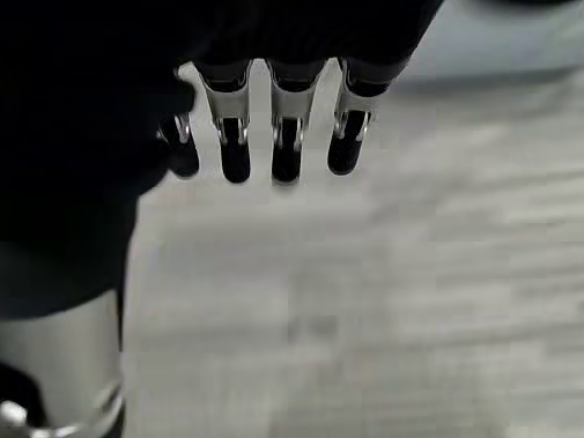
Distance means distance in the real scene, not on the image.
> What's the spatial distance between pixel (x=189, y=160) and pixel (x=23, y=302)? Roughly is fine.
Around 0.14 m
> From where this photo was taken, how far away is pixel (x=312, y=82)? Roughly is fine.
Around 0.14 m
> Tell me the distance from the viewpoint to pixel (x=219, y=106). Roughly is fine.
Around 0.15 m
